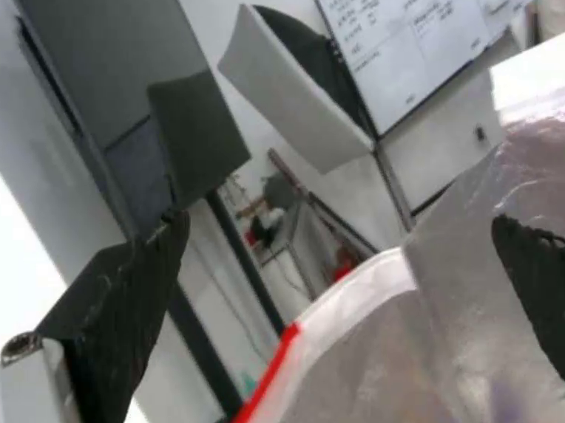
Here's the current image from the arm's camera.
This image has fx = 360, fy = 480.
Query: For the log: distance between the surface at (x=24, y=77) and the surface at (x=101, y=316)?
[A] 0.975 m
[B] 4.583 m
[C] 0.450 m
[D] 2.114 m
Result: [A] 0.975 m
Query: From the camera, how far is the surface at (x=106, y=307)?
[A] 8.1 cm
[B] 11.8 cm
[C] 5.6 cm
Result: [A] 8.1 cm
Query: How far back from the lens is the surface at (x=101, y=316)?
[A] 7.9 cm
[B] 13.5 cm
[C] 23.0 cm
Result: [A] 7.9 cm
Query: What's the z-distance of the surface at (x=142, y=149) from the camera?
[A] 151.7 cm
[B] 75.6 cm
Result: [B] 75.6 cm
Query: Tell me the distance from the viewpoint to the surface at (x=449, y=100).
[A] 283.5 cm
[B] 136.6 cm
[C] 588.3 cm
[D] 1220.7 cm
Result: [A] 283.5 cm
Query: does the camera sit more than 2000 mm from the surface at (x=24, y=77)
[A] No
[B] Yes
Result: [A] No
